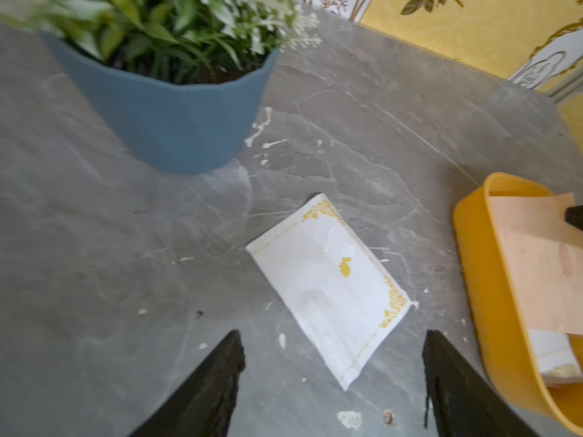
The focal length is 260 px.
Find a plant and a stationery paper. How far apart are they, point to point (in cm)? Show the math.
Plant: pixel (178, 29), depth ~ 11.9 cm
Stationery paper: pixel (345, 299), depth ~ 24.3 cm
Difference across the image ~ 18.3 cm
Depth difference = 24.3 - 11.9 = 12.4 cm
Total distance = sqrt(difference across the image**2 + depth difference**2) = sqrt(18.3**2 + 12.4**2) = 22.1 cm
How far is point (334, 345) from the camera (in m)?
0.22
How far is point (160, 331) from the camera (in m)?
0.18
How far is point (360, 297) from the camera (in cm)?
24.8
